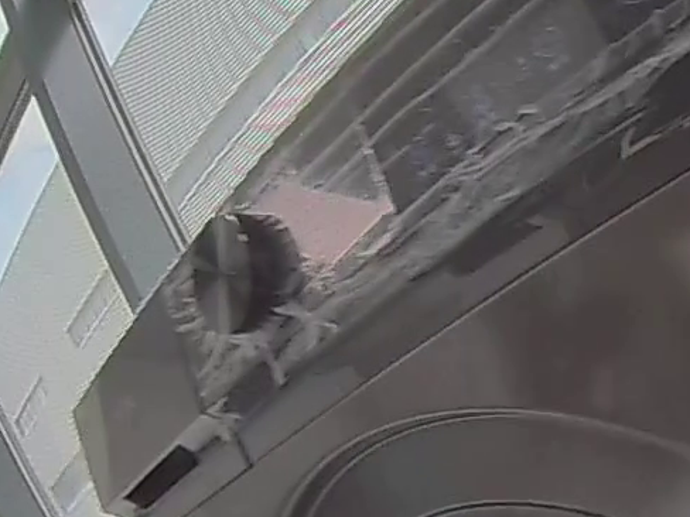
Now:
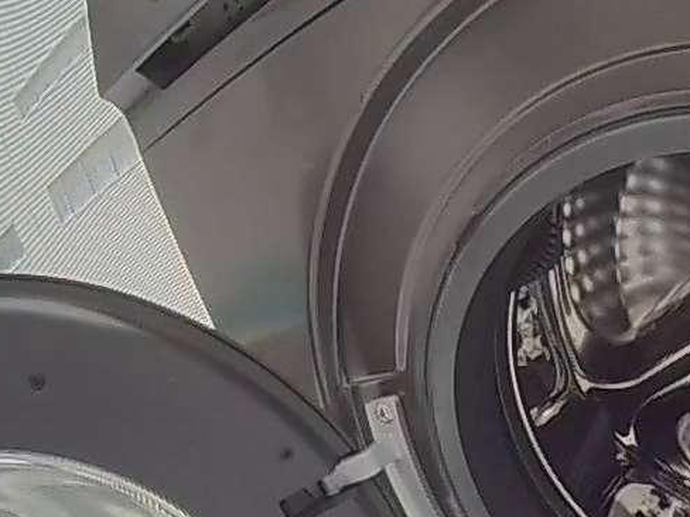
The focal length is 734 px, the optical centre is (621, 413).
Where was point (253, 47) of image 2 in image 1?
[196, 494]
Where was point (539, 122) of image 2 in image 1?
out of view
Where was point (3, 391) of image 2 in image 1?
out of view
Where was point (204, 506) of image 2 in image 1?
out of view
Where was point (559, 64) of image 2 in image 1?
out of view
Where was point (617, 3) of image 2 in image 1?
[415, 482]
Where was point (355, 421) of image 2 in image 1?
out of view
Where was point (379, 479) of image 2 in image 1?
out of view
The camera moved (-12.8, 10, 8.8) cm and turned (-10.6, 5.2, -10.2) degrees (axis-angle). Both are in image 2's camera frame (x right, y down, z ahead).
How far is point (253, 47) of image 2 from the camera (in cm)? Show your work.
Same point in image 1: (196, 494)
Lens distortion: too large to triangulate
Depth by eye ≈ 30.7 cm
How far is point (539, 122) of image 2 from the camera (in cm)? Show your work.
Same point in image 1: out of view, so can't triangulate
Depth by eye ≈ 28.2 cm
